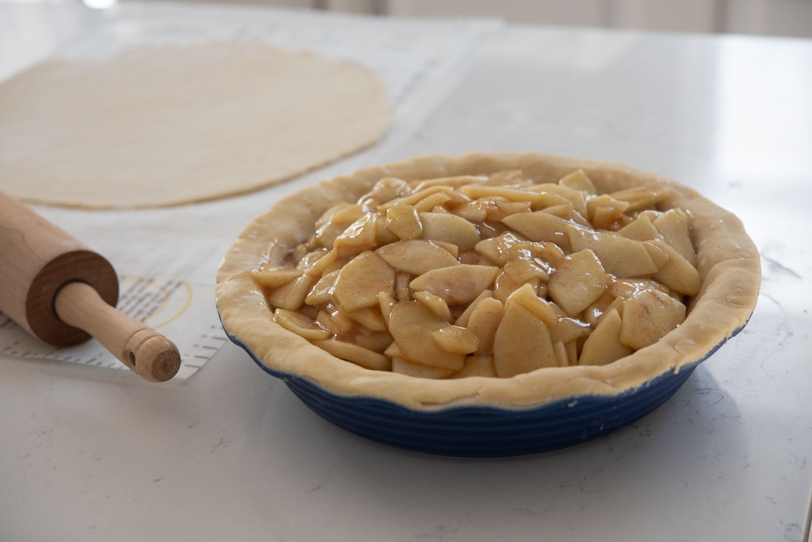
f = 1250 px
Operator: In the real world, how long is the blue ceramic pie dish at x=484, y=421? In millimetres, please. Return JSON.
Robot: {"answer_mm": 233}
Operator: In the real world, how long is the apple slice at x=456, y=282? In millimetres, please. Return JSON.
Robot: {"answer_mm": 43}
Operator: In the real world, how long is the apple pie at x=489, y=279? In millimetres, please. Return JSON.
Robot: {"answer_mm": 271}
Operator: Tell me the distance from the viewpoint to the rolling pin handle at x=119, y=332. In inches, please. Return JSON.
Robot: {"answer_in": 25.7}
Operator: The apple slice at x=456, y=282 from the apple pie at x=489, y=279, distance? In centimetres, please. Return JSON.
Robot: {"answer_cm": 1.6}
